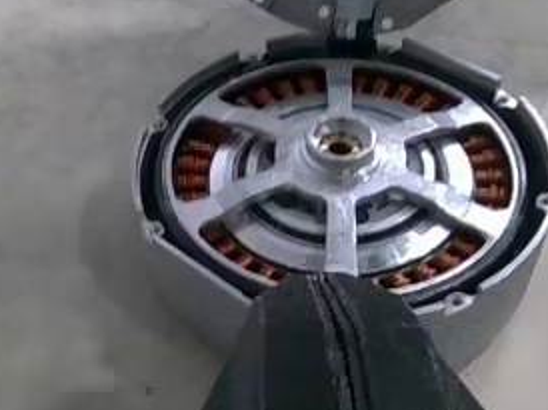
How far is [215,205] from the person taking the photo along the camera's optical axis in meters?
0.166

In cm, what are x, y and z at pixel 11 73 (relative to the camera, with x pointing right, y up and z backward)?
(-8.4, 4.2, -24.8)

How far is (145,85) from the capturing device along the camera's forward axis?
24.1 cm

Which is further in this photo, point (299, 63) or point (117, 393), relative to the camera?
point (299, 63)

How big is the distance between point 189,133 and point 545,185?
79 millimetres

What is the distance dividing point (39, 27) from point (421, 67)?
137 mm

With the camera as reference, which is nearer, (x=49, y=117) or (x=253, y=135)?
(x=253, y=135)

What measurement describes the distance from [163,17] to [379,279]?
0.499 ft

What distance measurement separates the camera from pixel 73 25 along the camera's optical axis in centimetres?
26.6

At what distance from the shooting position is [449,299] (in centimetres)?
14.7

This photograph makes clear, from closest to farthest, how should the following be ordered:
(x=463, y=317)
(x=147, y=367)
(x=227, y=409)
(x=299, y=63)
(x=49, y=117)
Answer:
1. (x=227, y=409)
2. (x=463, y=317)
3. (x=147, y=367)
4. (x=299, y=63)
5. (x=49, y=117)

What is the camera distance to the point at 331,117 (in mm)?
174

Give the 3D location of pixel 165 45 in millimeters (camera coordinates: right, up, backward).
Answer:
(-36, 52, -256)

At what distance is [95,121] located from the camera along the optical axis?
0.754ft

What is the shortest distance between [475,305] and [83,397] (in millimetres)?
83

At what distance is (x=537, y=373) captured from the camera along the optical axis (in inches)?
6.65

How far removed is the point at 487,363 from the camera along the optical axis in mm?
171
